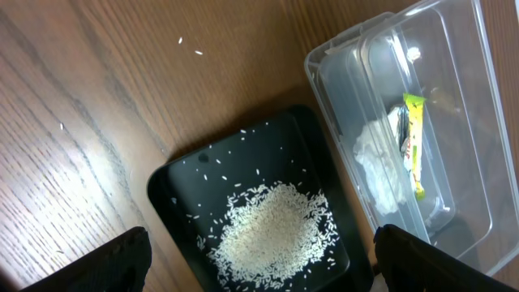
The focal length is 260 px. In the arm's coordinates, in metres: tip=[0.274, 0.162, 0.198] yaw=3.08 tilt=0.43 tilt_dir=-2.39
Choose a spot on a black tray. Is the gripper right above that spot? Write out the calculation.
Black tray: at (280, 147)
Spot straight below the gripper: (202, 150)
Gap right in the picture ≈ 0.091 m
Gap up in the picture ≈ 0.000 m
Picture right, in the arm's axes = (cos(yaw), sin(yaw)) = (cos(3.08), sin(3.08)) = (-0.998, 0.062)
Picture up, in the arm's axes = (-sin(yaw), cos(yaw)) = (-0.062, -0.998)
Move = gap right * picture right + gap up * picture up = 0.091 * (-0.998, 0.062) + 0.000 * (-0.062, -0.998) = (-0.091, 0.006) m
Goal = tip + move = (0.274, 0.162) + (-0.091, 0.006) = (0.183, 0.168) m
Length of the move = sqrt((-0.091)^2 + 0.006^2) = 0.091 m
Lined up (within 0.02 m)? 0.091 >= 0.02, so no
